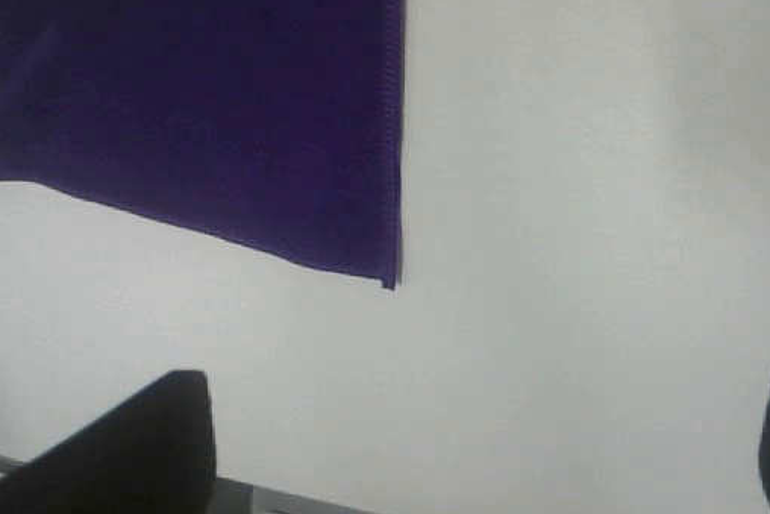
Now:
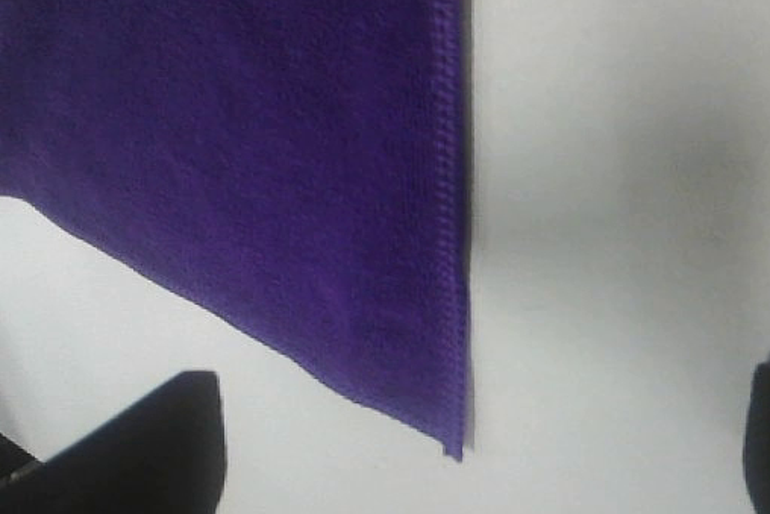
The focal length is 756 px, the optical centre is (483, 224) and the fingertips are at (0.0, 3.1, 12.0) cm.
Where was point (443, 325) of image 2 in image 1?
[383, 195]
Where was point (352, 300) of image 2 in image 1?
[326, 190]
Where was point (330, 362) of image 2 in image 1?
[304, 245]
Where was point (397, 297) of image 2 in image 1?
[354, 180]
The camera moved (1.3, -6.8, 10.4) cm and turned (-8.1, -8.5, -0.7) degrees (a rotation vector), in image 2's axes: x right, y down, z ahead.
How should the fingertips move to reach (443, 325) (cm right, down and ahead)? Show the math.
Match in image 1: (383, 195)
Lens distortion: small
With the camera's turn undone = (383, 195) rotated by (8.1, 8.5, 0.7) degrees = (496, 87)
Disparity in y = 87 - 325 = -238 px
Pixels from centre = 87 - 224 = -137 px
Depth = (focal length · move down - pixels from centre · move ahead) / disparity = (756 · (-6.8) - (-137) · 10.4) / (-238) = (-5140.8 - (-1424.8)) / (-238) = -3716 / (-238) = 15.6 cm
Right of the camera = (x - centre x) · depth / focal length = (443 - 483) · 15.6 / 756 = -0.8 cm
Down from the camera = (y - centre y) · depth / focal length = (325 - 224) · 15.6 / 756 = 2.1 cm
From the fingertips = (right, down, depth) - fingertips = (-0.8, 2.1, 15.6) - (0.0, 3.1, 12.0) = (-0.8, -1.0, 3.6) cm
Between the fingers? no
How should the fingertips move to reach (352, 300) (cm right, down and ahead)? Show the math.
Match in image 1: (326, 190)
Lens distortion: small
With the camera's turn undone = (326, 190) rotated by (8.1, 8.5, 0.7) degrees = (440, 82)
Disparity in y = 82 - 300 = -218 px
Pixels from centre = 82 - 224 = -142 px
Depth = (focal length · move down - pixels from centre · move ahead) / disparity = (756 · (-6.8) - (-142) · 10.4) / (-218) = (-5140.8 - (-1476.8)) / (-218) = -3664 / (-218) = 16.8 cm
Right of the camera = (x - centre x) · depth / focal length = (352 - 483) · 16.8 / 756 = -2.9 cm
Down from the camera = (y - centre y) · depth / focal length = (300 - 224) · 16.8 / 756 = 1.7 cm
From the fingertips = (right, down, depth) - fingertips = (-2.9, 1.7, 16.8) - (0.0, 3.1, 12.0) = (-2.9, -1.4, 4.8) cm
Between the fingers? no
